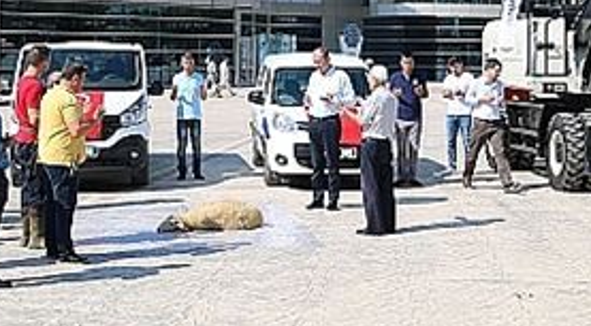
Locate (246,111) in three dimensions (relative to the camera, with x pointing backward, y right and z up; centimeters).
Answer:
(-4315, -166, 174)

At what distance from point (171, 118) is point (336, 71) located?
22.3 m

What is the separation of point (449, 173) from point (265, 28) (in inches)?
2162

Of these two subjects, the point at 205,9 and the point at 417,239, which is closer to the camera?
the point at 417,239

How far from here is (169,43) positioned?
6533 centimetres

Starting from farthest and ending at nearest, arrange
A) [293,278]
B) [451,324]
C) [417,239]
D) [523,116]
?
[523,116] > [417,239] > [293,278] > [451,324]

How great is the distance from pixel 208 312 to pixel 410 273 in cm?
234

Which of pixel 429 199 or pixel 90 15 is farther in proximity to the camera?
pixel 90 15

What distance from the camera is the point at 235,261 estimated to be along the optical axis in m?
12.1

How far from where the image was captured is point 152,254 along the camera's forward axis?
41.0ft

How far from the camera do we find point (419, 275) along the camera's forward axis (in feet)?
36.9

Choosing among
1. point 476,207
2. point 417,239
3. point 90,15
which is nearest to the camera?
point 417,239

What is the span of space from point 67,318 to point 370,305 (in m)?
2.32

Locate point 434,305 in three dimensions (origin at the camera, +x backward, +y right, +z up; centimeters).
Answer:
(-996, 108, -112)

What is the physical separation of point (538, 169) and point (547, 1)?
2812 millimetres

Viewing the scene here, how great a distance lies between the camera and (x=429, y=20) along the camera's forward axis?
248 feet

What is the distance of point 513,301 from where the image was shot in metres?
10.1

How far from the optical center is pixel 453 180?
19823 millimetres

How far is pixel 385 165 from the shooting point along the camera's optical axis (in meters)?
13.7

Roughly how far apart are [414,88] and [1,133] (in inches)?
366

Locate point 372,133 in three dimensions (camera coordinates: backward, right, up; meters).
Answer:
(-13.78, 0.83, 0.32)

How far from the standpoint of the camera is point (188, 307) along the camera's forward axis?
993 cm

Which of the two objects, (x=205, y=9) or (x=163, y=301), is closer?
(x=163, y=301)
